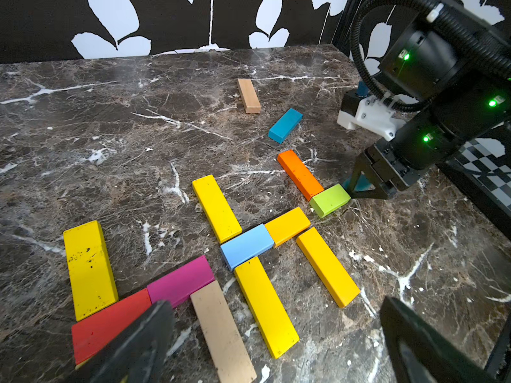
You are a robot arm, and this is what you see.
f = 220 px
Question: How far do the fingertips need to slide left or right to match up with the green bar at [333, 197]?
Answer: 9.2 centimetres right

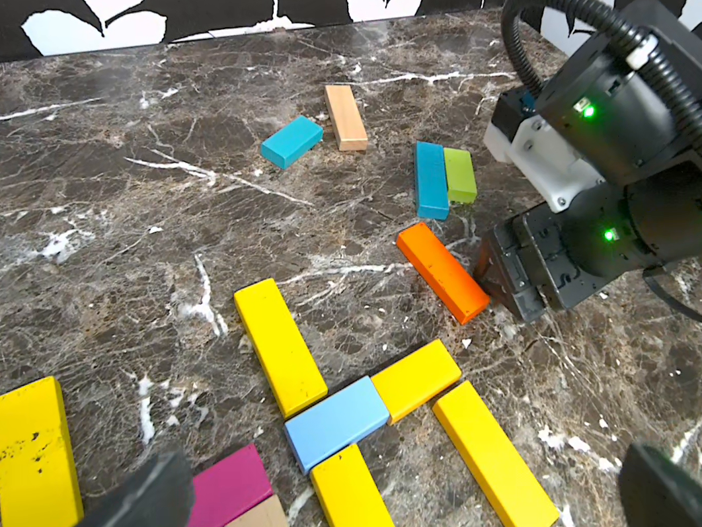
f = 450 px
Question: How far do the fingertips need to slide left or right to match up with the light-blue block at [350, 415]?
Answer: 3.0 centimetres left

